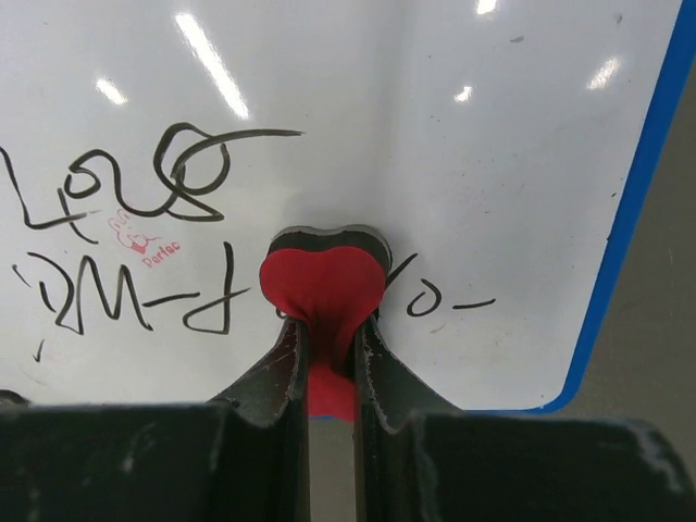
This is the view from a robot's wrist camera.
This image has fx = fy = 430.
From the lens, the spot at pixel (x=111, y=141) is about 0.138 m away.
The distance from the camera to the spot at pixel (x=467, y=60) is 0.124 m.
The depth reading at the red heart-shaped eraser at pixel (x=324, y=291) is 0.129 m.
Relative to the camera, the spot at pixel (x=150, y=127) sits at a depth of 0.136 m.
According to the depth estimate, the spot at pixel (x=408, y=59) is 0.124 m from the camera.
